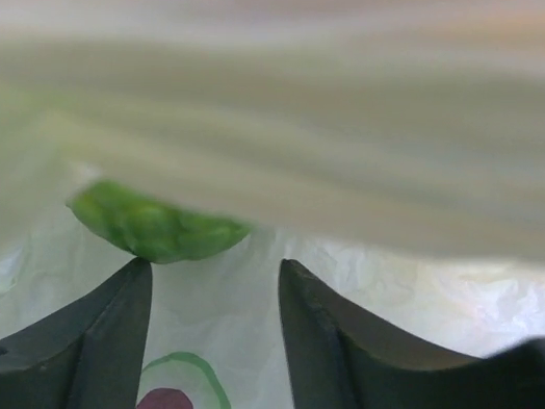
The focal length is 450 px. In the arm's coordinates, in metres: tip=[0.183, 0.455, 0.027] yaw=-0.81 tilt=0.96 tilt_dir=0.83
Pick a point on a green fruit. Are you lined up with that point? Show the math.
Green fruit: at (165, 234)
Spot straight below the gripper: (217, 262)
Gap right in the image ≈ -0.012 m
Gap up in the image ≈ 0.008 m
Image right, in the arm's axes = (cos(yaw), sin(yaw)) = (cos(-0.81), sin(-0.81)) = (0.689, -0.724)
Image up, in the arm's axes = (-sin(yaw), cos(yaw)) = (0.724, 0.689)
Move = gap right * image right + gap up * image up = -0.012 * (0.689, -0.724) + 0.008 * (0.724, 0.689) = (-0.002, 0.014) m
New position = tip + move = (0.183, 0.455) + (-0.002, 0.014) = (0.181, 0.469) m
Length of the move = sqrt((-0.002)^2 + 0.014^2) = 0.014 m
Lined up (within 0.02 m)? 0.014 < 0.02, so yes
